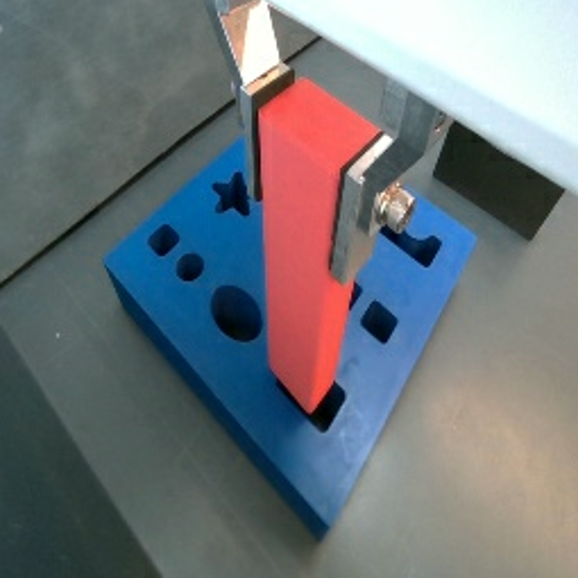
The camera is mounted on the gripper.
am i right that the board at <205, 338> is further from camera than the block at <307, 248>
yes
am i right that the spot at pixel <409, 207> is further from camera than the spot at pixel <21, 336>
no
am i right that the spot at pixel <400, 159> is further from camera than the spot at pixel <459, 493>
no
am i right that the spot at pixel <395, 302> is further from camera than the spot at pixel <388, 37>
yes
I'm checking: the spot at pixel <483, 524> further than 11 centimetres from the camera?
yes
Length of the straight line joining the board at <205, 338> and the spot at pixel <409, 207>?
17.9 centimetres
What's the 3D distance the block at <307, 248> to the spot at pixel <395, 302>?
15.5 centimetres
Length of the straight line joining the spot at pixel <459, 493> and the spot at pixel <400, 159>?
23.5 centimetres
